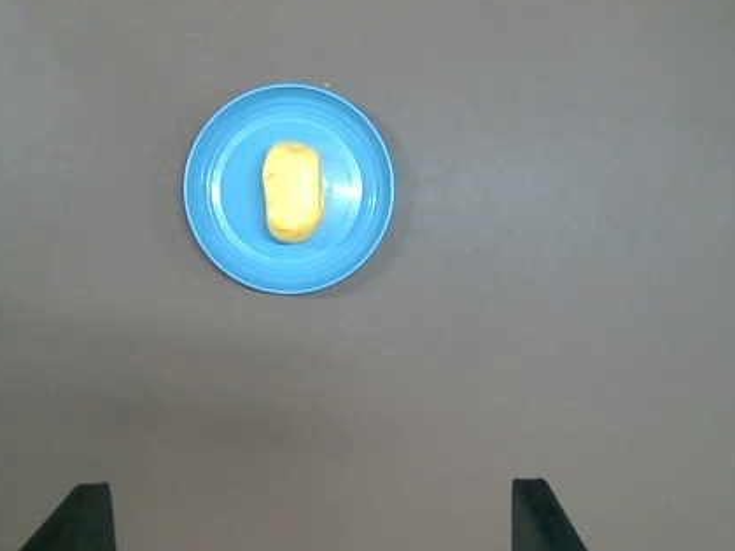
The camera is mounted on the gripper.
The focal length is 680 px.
the blue plate width across - 19.6 cm
